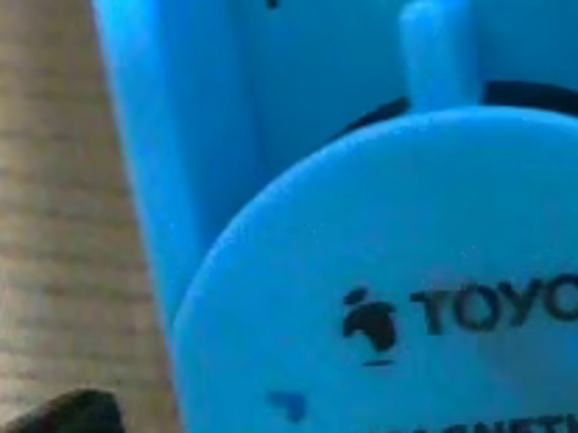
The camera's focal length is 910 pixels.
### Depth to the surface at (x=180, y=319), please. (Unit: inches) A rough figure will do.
3 in

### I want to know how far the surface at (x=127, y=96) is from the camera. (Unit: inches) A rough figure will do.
3 in

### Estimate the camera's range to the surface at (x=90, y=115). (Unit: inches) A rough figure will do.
4 in

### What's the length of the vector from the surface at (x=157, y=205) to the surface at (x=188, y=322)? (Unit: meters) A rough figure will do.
0.01 m

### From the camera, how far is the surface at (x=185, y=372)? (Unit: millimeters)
78 mm

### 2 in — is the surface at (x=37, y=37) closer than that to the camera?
No

